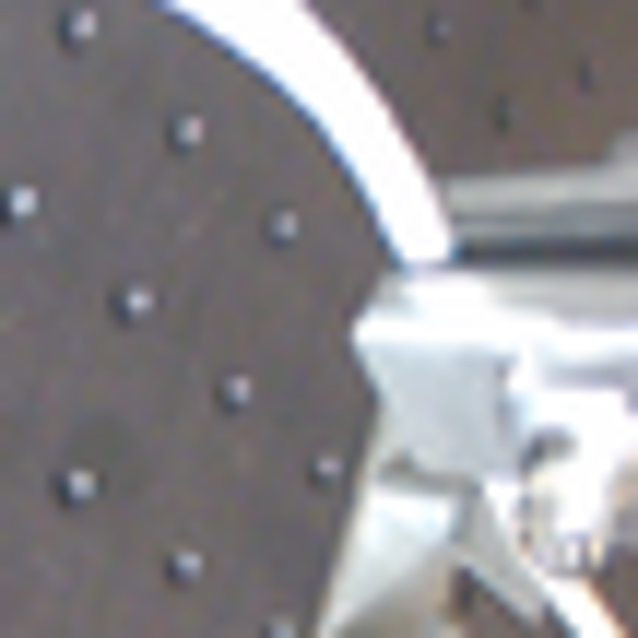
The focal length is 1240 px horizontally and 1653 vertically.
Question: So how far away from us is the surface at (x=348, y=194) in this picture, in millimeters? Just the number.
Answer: 237

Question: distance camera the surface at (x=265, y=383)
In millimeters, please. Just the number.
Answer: 222

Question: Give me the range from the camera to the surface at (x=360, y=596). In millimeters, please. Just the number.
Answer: 234

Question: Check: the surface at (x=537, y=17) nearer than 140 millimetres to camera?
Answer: no

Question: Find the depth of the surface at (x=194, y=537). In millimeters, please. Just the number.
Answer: 211

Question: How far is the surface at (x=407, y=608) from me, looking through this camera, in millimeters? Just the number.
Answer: 231

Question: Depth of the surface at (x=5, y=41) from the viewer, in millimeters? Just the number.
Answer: 185

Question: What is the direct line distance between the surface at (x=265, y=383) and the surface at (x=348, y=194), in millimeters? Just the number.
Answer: 34

